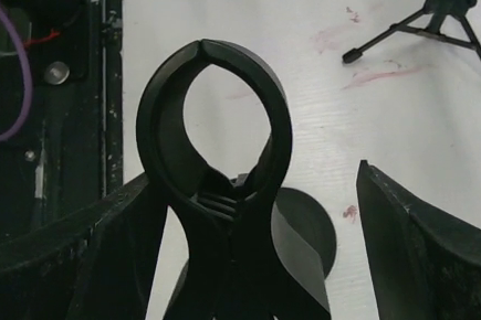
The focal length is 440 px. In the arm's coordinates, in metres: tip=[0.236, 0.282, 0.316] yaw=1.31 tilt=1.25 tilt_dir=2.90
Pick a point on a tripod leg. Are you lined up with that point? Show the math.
Tripod leg: pixel (352, 55)
Going straight down, the gripper lands at: (262, 176)
Offset right in the picture ≈ 0.077 m
Offset up in the picture ≈ 0.209 m
Picture right, in the arm's axes = (cos(yaw), sin(yaw)) = (cos(1.31), sin(1.31)) = (0.258, 0.966)
Picture up, in the arm's axes = (-sin(yaw), cos(yaw)) = (-0.966, 0.258)
Move = offset right · picture right + offset up · picture up = 0.077 · (0.258, 0.966) + 0.209 · (-0.966, 0.258) = (-0.182, 0.128) m
Target = tip + move = (0.236, 0.282) + (-0.182, 0.128) = (0.054, 0.410) m
Length of the move = √((-0.182)² + 0.128²) = 0.223 m
Lined up (within 0.02 m)? 0.223 ≥ 0.02, so no
